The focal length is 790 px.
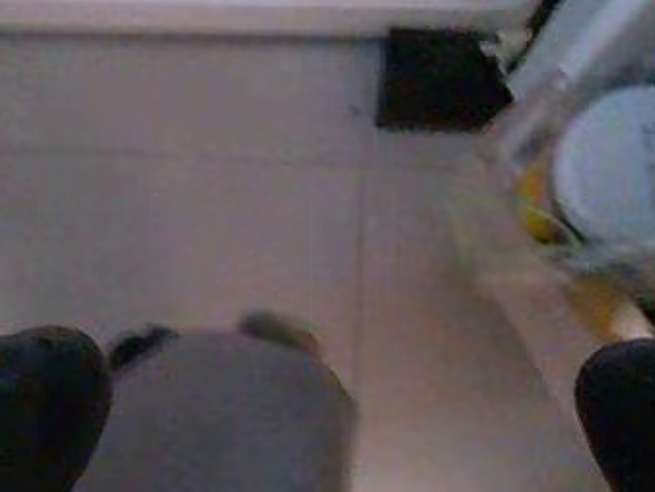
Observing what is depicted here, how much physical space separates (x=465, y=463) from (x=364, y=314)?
4.70 inches

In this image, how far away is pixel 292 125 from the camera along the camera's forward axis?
21.65 inches

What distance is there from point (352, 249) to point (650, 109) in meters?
0.261

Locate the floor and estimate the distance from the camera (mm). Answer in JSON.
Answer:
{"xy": [142, 212], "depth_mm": 542}

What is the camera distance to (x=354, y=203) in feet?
1.793

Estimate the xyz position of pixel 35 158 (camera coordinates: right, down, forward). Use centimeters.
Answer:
(-20.4, -6.1, 54.2)

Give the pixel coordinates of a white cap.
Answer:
(632, 164)

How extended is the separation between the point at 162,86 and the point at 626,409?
497 mm

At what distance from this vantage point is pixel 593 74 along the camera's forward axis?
34.0 centimetres

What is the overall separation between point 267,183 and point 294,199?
0.022 m

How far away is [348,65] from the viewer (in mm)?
552

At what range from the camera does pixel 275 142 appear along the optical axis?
0.549 metres

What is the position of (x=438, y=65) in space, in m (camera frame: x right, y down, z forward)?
(0.072, -0.118, 0.530)

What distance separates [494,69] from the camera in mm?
524

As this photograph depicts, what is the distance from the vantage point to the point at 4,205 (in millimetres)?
538

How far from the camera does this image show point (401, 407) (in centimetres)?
53.0
